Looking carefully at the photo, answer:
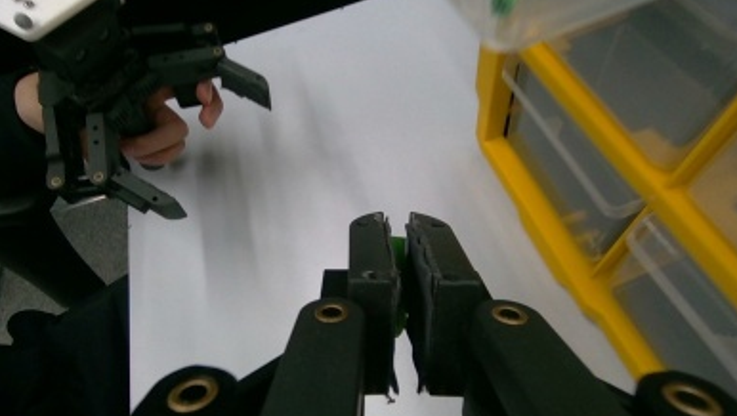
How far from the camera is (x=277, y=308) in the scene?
0.961ft

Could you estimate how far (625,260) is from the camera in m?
0.22

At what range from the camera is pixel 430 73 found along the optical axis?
0.40 meters

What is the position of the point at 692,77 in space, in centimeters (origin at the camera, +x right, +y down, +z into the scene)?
(11.2, -4.5, 14.8)

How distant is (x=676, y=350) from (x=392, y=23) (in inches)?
14.72

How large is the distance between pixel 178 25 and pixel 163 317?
0.20 meters

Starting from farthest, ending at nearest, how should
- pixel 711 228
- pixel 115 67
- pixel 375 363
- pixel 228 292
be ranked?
pixel 228 292
pixel 115 67
pixel 711 228
pixel 375 363

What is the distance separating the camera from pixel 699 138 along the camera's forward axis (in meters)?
0.15

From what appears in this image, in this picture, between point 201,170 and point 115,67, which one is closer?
point 115,67

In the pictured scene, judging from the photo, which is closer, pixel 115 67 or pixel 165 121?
pixel 115 67

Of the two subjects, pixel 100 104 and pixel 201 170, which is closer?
pixel 100 104

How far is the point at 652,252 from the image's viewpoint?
0.18 meters

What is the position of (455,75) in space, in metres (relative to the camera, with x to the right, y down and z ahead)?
(0.080, -0.123, 0.390)

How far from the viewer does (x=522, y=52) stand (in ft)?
0.75

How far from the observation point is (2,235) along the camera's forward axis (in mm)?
387

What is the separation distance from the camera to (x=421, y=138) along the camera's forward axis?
0.36 metres

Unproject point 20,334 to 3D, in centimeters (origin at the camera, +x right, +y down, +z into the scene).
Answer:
(-34.2, 12.5, 39.1)

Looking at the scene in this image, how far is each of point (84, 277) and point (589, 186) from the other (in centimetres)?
54.3

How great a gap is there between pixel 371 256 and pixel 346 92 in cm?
33.3

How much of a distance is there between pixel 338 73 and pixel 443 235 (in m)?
0.34

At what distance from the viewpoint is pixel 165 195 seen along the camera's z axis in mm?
224

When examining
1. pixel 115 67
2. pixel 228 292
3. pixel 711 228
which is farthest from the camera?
pixel 228 292

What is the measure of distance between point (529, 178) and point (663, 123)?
129mm
